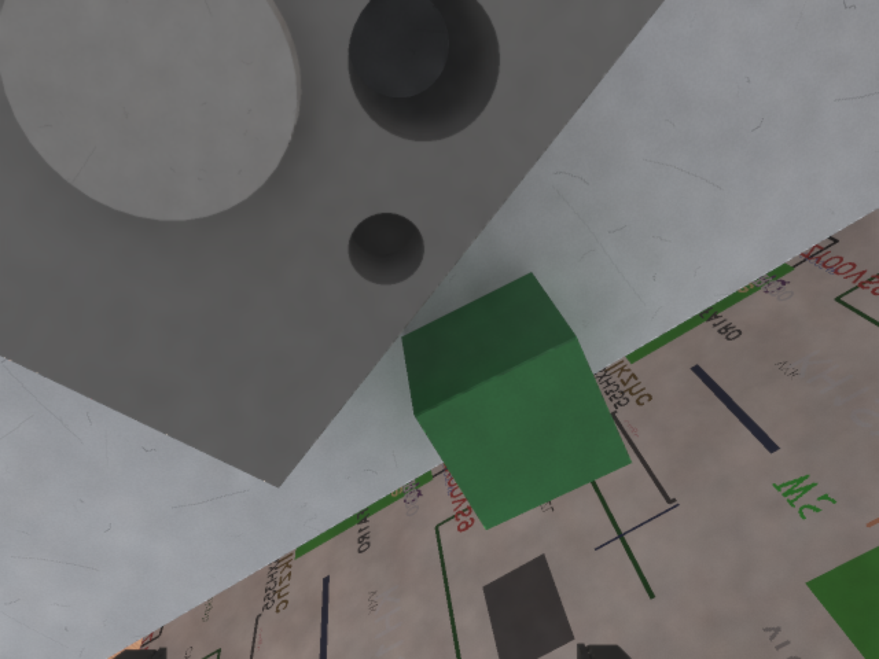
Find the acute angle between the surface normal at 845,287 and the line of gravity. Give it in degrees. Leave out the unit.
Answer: 90
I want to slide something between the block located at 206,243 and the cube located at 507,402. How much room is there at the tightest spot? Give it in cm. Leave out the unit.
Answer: 2.4
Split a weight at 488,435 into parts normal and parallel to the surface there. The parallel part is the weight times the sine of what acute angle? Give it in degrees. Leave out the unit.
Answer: 0
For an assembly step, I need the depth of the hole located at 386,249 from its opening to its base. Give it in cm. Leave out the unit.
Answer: 1.9
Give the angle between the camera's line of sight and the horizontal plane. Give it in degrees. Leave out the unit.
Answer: 63
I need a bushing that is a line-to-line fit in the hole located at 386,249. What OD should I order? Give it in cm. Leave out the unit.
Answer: 1.6
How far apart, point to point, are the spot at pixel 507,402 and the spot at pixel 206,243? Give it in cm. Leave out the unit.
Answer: 8.9
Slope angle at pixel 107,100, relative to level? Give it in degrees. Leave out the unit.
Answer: 0
